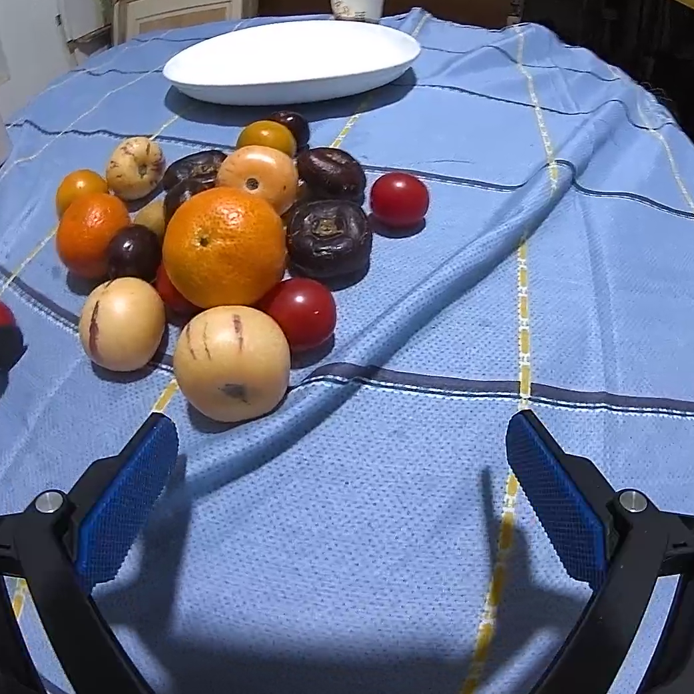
(1) I'd like to know the width of the red tomato at (x=399, y=200). Give it in meters. Tell me briefly.
Solution: 0.031 meters
(2) When you look at this picture and think about how far things are from the camera, which would you say is nearer, the pale streaked fruit at (x=232, y=364) or the red tomato at (x=399, y=200)? Answer in a sentence.
Solution: The pale streaked fruit sits closer.
